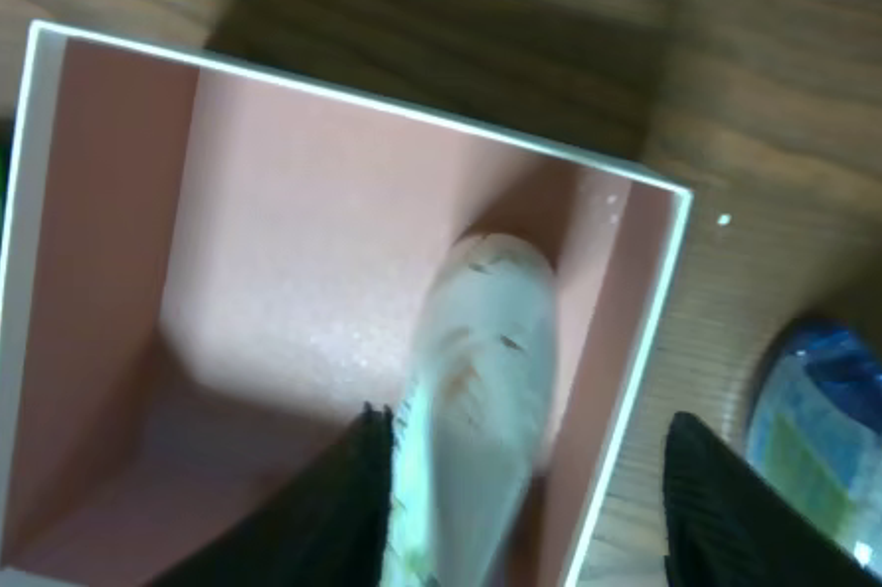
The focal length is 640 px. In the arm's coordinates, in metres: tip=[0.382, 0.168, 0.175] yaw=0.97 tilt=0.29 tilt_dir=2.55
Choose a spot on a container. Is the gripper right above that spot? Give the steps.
Container: pixel (244, 208)
Where the gripper would land: (529, 254)
Gap right in the image ≈ -0.124 m
Gap up in the image ≈ 0.018 m
Image right, in the arm's axes = (cos(yaw), sin(yaw)) = (cos(0.97), sin(0.97)) = (0.565, 0.825)
Image up, in the arm's axes = (-sin(yaw), cos(yaw)) = (-0.825, 0.565)
Move = gap right · image right + gap up · image up = -0.124 · (0.565, 0.825) + 0.018 · (-0.825, 0.565) = (-0.085, -0.092) m
New position = tip + move = (0.382, 0.168) + (-0.085, -0.092) = (0.297, 0.076) m
Length of the move = √((-0.085)² + (-0.092)²) = 0.125 m
Lined up (within 0.02 m)? 0.125 ≥ 0.02, so no
